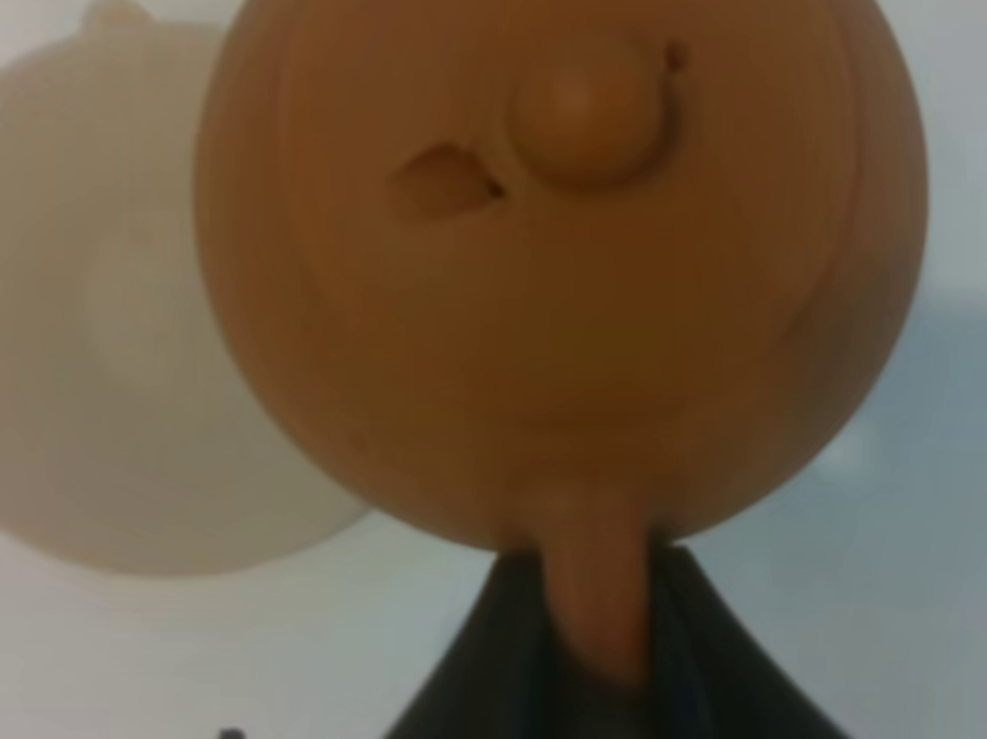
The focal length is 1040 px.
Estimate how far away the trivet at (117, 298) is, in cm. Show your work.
Actual size ≈ 11.0 cm
Edges: (42, 49), (200, 574)
Size in the image = √((200 - 42)² + (574 - 49)²) = 548 px
Depth = focal length · actual size / size in the image = 1040 · 11.0 / 548 = 20.9 cm
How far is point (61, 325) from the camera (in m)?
0.213
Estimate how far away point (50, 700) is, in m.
0.218
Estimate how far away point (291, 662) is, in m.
0.228
